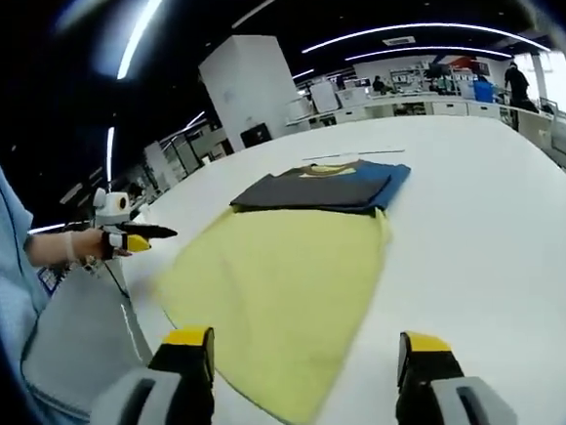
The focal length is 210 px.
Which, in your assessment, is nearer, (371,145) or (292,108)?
(371,145)

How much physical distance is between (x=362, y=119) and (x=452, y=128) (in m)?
1.76

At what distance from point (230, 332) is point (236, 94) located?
10.560 ft

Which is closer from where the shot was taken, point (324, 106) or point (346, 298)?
point (346, 298)

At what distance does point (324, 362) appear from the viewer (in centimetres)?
11.5

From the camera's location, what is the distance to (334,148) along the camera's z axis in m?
0.60

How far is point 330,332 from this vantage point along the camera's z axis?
135 millimetres

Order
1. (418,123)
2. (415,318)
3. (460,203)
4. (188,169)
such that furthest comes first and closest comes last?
(188,169)
(418,123)
(460,203)
(415,318)

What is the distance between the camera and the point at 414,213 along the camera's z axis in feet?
0.70

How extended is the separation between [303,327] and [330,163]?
40.9 cm

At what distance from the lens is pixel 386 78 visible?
447.8cm

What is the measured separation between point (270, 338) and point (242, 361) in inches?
1.28

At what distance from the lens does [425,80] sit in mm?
3703

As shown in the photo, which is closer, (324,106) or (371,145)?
(371,145)

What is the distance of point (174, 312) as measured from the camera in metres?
0.22

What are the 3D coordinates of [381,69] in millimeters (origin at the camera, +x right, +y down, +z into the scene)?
(2654, -4265, 4445)

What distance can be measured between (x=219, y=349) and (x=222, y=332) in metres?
0.02

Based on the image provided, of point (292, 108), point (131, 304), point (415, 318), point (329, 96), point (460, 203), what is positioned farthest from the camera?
point (292, 108)

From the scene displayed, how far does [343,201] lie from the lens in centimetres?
28.1

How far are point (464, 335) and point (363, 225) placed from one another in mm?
169

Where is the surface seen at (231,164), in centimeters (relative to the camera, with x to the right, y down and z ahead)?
(-28.5, -26.8, 110.3)

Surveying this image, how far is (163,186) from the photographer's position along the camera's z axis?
514.6 centimetres

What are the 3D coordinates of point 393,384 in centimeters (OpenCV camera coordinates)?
(6.7, 10.6, 8.0)
